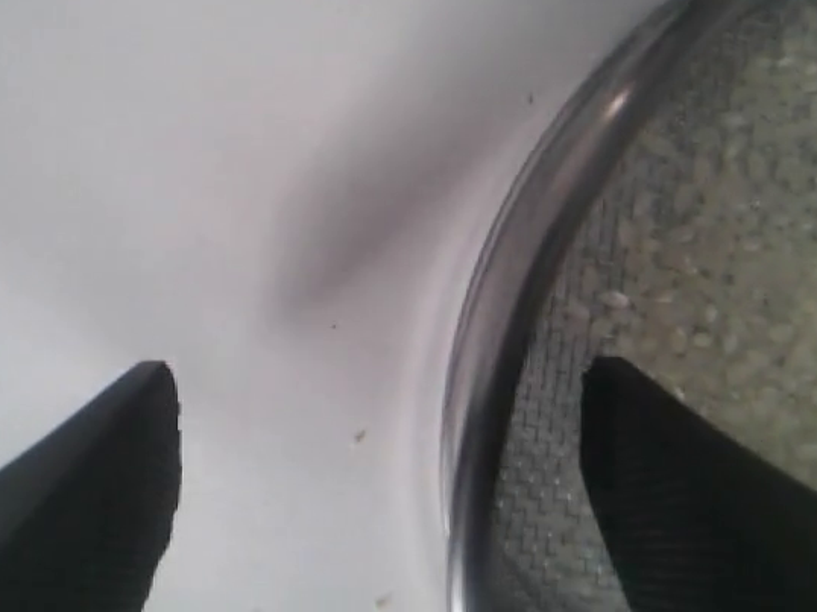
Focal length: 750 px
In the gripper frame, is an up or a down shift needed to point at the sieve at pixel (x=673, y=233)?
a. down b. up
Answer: b.
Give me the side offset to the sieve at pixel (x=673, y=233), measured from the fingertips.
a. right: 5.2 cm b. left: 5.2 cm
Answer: a.
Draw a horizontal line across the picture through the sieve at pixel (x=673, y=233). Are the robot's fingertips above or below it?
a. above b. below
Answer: b.
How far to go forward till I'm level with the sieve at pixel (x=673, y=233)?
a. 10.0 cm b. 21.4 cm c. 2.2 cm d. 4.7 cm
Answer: c.
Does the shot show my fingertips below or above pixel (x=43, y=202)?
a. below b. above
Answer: a.
